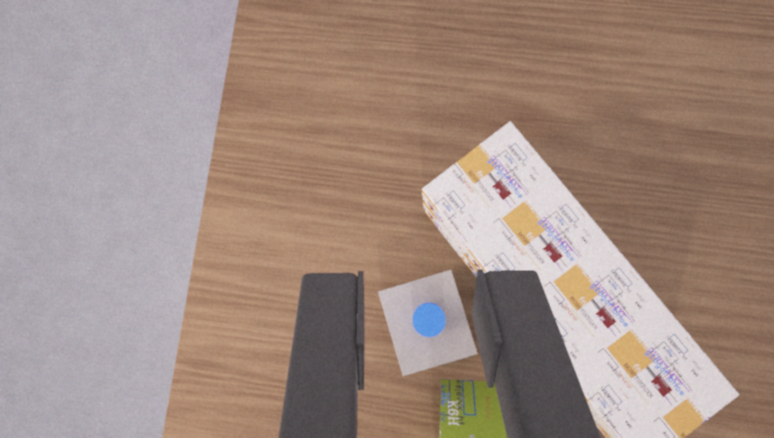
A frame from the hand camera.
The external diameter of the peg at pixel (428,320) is 2.4 cm.
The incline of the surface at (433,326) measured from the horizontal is 0°.
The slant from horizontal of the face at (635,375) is 0°.
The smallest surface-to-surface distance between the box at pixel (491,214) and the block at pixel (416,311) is 1.4 cm.
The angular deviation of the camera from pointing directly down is 8°.
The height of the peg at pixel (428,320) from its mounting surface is 2.3 cm.
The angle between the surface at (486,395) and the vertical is 33°.
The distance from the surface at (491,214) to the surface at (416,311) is 9.7 cm.
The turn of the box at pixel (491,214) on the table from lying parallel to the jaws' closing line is 54°.
